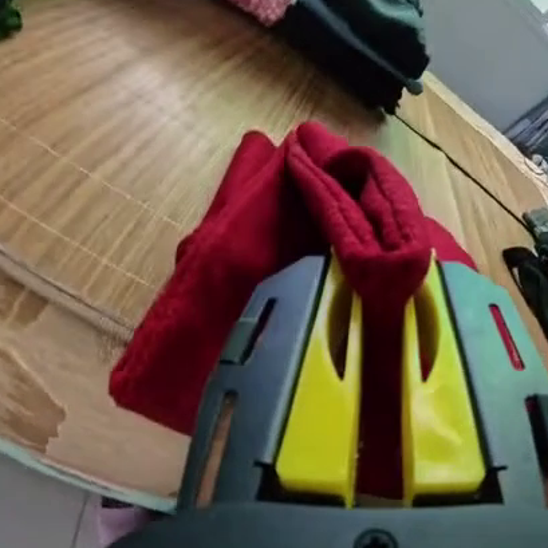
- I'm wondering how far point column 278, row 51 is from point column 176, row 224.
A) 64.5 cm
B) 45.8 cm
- A)
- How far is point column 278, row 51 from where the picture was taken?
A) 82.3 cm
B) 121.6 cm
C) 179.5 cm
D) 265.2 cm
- A)
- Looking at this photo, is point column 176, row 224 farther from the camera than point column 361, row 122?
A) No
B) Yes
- A)
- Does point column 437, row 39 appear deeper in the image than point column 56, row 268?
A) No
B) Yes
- B)
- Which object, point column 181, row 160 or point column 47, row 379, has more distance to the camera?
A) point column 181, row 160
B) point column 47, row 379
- A)
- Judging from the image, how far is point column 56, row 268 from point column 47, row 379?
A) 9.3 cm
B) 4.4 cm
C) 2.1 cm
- A)
